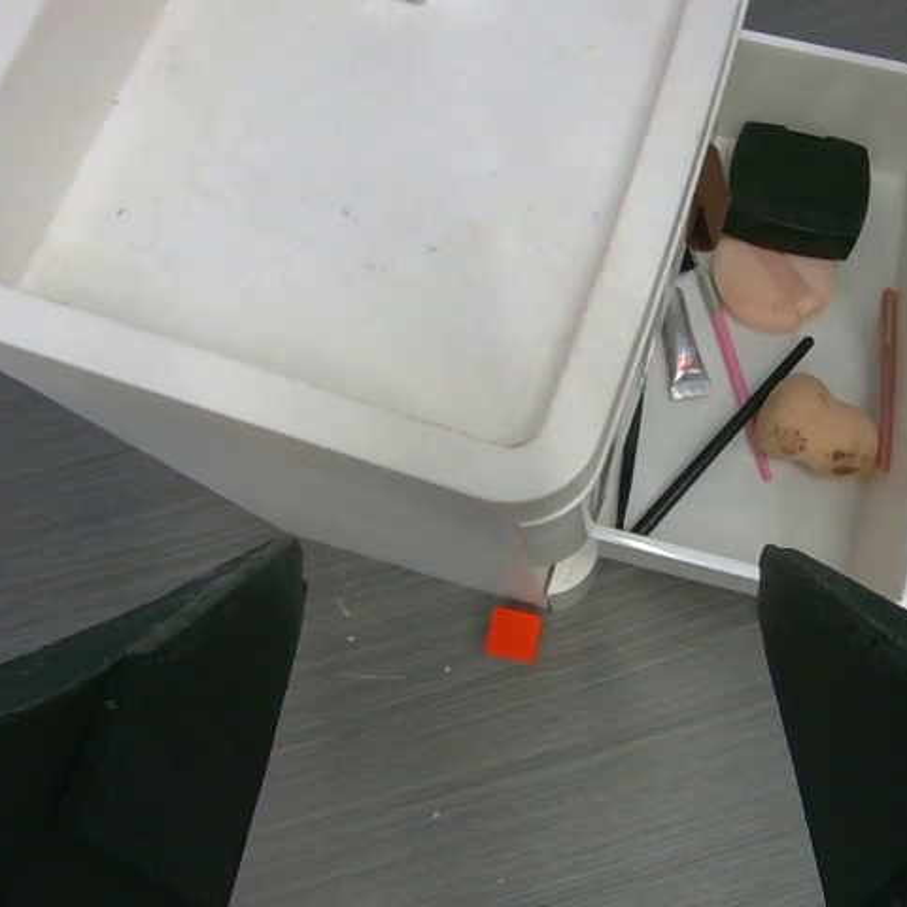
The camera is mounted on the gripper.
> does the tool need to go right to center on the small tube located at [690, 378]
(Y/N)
Y
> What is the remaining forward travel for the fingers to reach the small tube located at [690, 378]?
191 millimetres
